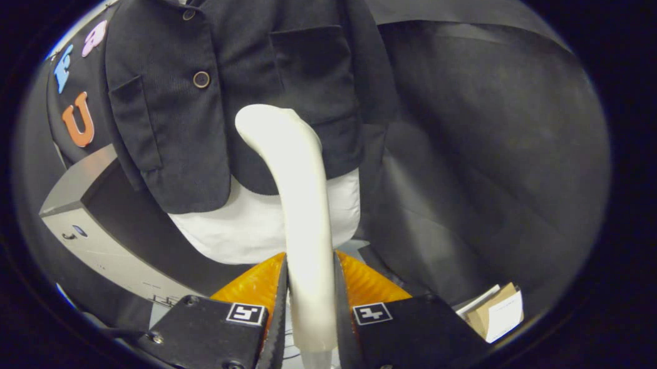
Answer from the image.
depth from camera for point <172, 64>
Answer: 13.3 centimeters
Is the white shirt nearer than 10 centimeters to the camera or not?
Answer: no
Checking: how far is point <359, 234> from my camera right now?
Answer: 121.9 centimeters
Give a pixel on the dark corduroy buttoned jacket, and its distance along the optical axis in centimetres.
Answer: <234, 68>, 16.6 centimeters
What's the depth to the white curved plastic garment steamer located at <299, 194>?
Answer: 12.9 centimeters
